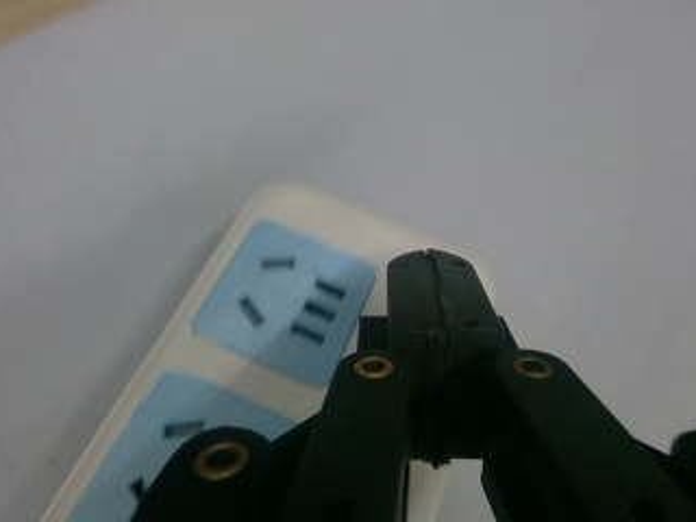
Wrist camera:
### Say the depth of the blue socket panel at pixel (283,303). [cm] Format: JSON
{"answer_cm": 11.4}

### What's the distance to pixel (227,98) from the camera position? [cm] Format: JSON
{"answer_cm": 17.8}

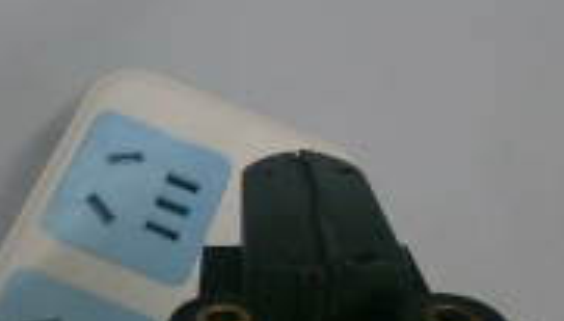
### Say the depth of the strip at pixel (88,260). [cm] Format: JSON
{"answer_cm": 14.0}

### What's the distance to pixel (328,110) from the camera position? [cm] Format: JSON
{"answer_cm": 20.8}

